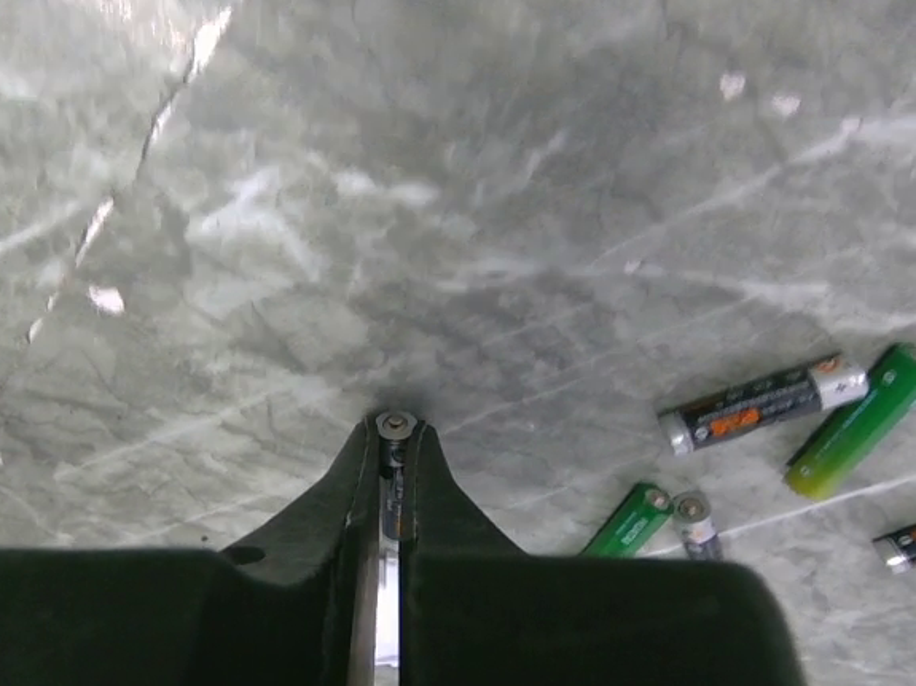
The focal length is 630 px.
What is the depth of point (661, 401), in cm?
14.7
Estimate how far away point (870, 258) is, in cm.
12.4
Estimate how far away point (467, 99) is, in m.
0.10
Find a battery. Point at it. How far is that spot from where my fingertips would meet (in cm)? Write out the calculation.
Where the fingertips would meet: pixel (395, 437), depth ≈ 14.9 cm
Battery: pixel (829, 382), depth ≈ 13.4 cm
Ahead = object depth - fingertip depth = 13.4 - 14.9 = -1.5 cm
Right of the fingertips ≈ 9.4 cm
Down from the fingertips ≈ -1.3 cm
Distance = sqrt(ahead^2 + right^2 + down^2) = sqrt((-1.5)^2 + 9.4^2 + (-1.3)^2) = 9.6 cm
